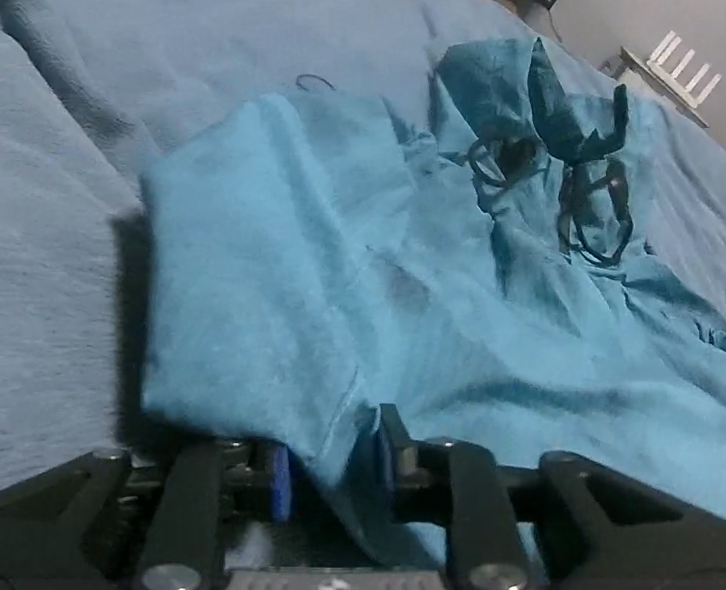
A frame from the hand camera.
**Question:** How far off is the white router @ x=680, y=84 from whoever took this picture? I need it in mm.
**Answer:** ~1789 mm.

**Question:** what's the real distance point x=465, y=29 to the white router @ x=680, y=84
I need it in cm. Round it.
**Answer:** ~152 cm.

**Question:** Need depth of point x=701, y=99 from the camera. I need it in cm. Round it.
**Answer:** ~178 cm.

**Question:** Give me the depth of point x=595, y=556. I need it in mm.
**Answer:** ~63 mm.

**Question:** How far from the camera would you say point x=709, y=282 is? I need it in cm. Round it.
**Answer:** ~64 cm.

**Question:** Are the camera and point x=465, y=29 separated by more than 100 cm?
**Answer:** No.

